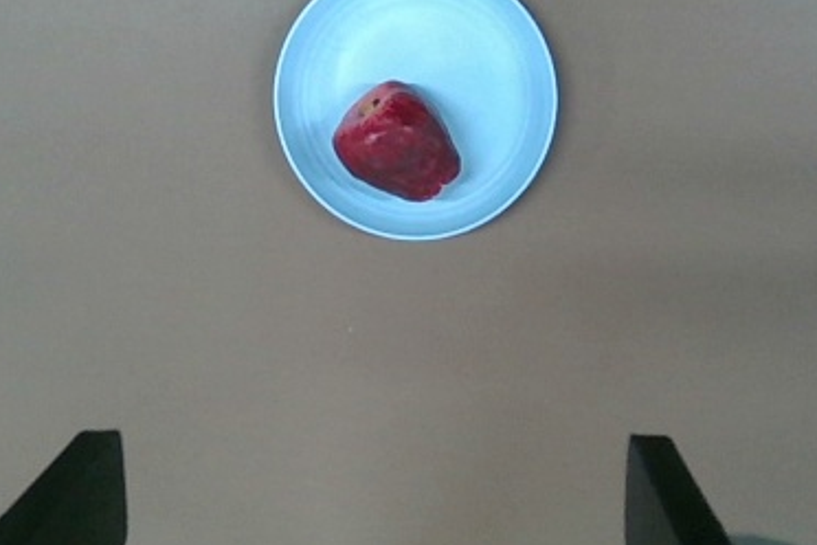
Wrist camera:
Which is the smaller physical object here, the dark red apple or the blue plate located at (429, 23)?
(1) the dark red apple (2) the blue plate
1
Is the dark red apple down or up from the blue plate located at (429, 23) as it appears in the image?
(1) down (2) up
1
